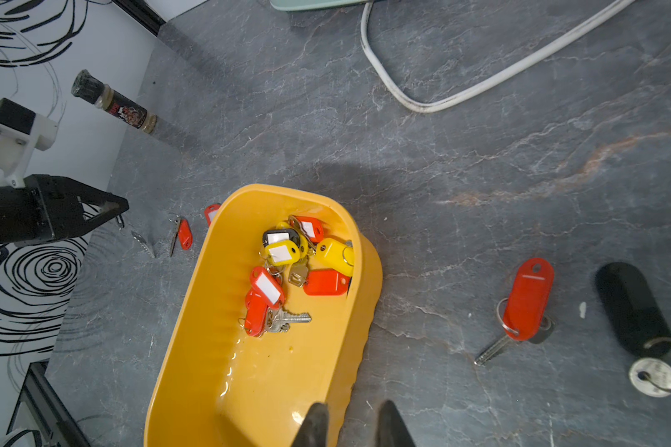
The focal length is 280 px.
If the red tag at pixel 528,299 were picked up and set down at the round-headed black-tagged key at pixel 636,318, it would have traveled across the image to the right.
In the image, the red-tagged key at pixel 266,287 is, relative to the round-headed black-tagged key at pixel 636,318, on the left.
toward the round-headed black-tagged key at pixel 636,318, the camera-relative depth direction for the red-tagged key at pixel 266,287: closer
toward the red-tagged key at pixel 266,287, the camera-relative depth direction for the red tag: farther
